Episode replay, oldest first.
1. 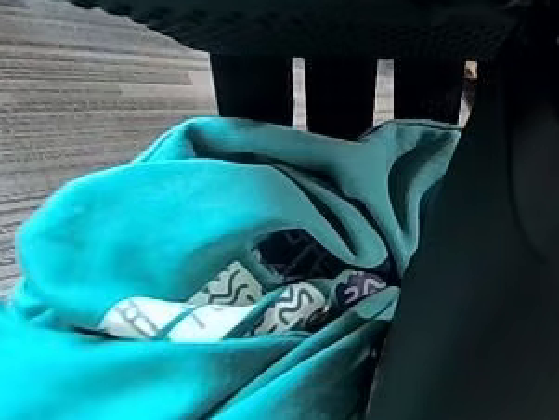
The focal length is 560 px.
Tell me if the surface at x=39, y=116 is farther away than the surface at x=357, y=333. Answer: Yes
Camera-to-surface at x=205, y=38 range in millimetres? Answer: 89 millimeters
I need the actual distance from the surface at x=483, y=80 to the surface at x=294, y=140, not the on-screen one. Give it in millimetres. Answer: 51 millimeters
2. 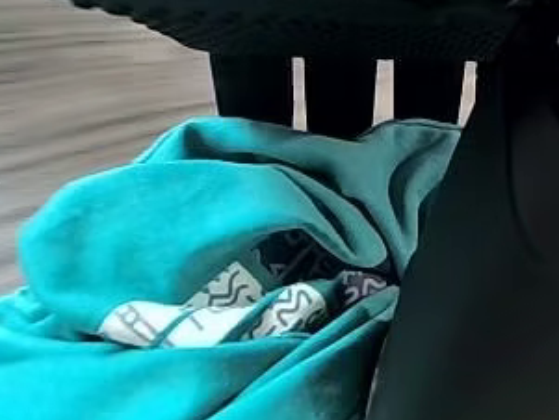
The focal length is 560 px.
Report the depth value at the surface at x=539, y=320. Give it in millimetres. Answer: 63 millimeters
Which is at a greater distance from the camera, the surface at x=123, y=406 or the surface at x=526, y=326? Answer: The surface at x=123, y=406
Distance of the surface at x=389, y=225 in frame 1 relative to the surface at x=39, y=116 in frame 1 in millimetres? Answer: 827 millimeters
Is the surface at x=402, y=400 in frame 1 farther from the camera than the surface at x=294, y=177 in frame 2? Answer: No
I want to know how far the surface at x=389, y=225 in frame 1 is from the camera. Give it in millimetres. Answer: 111 millimeters
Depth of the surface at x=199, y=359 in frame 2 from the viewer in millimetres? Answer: 101 millimeters
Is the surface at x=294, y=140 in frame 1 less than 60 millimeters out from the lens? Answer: No
